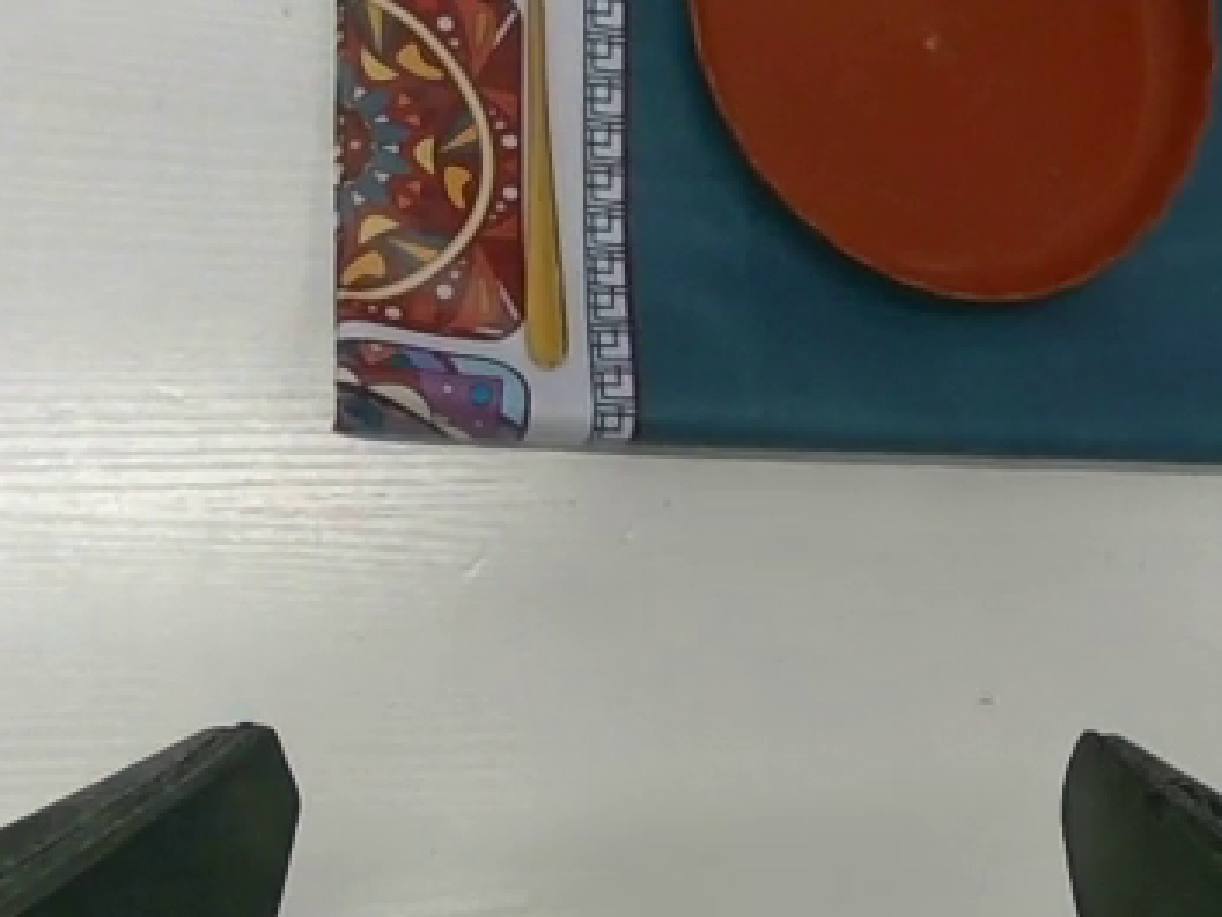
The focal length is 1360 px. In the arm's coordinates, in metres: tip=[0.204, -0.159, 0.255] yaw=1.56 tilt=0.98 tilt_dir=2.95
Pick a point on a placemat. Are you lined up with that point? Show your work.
Placemat: pixel (723, 328)
Going straight down, the gripper lands at: (480, 711)
Error right in the picture ≈ 0.067 m
Error up in the picture ≈ 0.113 m
Picture right, in the arm's axes = (cos(yaw), sin(yaw)) = (cos(1.56), sin(1.56)) = (0.011, 1.000)
Picture up, in the arm's axes = (-sin(yaw), cos(yaw)) = (-1.000, 0.011)
Move = error right · picture right + error up · picture up = 0.067 · (0.011, 1.000) + 0.113 · (-1.000, 0.011) = (-0.112, 0.068) m
New position = tip + move = (0.204, -0.159) + (-0.112, 0.068) = (0.092, -0.091) m
Distance to move = √((-0.112)² + 0.068²) = 0.131 m
Lined up (within 0.02 m)? 0.131 ≥ 0.02, so no
